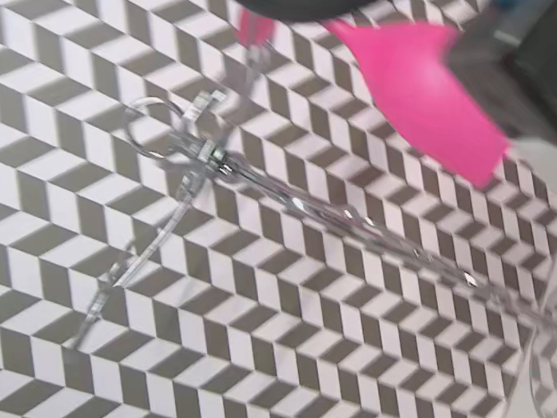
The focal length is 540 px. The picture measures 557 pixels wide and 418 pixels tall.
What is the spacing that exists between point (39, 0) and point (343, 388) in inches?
15.22

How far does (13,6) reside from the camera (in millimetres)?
506

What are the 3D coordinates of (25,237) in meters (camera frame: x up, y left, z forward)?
(-0.019, 0.171, 0.501)

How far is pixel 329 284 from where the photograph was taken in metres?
0.519

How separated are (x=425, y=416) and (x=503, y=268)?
156 mm

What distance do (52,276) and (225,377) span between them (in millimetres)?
149

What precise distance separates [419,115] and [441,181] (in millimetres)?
240

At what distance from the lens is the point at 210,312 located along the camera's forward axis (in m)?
0.512

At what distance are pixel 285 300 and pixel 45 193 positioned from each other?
19.6 centimetres

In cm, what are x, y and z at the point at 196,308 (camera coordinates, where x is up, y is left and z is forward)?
(-7.8, 5.7, 51.1)

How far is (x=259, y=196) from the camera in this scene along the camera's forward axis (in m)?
0.519

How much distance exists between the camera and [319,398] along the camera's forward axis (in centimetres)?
51.3

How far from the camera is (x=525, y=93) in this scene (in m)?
0.084

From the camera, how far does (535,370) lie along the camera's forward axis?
1.385ft

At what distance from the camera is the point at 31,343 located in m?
0.499

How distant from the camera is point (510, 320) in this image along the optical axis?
521 millimetres

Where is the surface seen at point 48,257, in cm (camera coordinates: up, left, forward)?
(-3.3, 15.7, 50.2)

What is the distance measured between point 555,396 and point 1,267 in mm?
426
